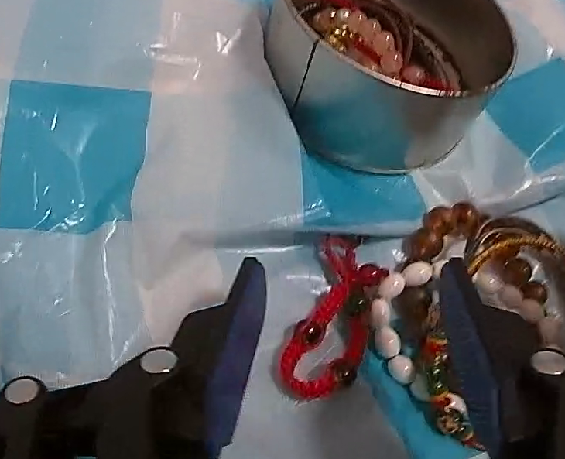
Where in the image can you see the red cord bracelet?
(320,334)

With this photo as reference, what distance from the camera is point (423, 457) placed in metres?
0.132

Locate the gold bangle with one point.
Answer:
(538, 265)

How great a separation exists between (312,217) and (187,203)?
42 millimetres

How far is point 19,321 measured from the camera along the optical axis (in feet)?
0.432

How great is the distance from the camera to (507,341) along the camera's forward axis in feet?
0.276

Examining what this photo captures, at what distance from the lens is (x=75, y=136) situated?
15.9 centimetres

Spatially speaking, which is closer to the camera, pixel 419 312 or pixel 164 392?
pixel 164 392

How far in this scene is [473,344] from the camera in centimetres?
9.0

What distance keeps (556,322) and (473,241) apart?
0.153ft

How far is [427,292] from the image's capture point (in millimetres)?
158

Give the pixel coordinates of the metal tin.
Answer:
(392, 64)

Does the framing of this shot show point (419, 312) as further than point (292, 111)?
No

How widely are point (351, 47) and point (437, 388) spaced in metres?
0.127

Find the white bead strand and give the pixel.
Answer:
[387, 337]

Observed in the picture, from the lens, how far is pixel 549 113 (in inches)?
7.80

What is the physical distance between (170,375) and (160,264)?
7.5 cm

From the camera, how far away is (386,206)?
6.93 inches

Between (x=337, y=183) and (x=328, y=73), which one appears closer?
(x=328, y=73)

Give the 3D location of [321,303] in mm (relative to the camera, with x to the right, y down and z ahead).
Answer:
(12, 24, 153)

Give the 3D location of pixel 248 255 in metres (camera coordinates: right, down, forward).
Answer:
(-0.011, 0.009, 0.159)
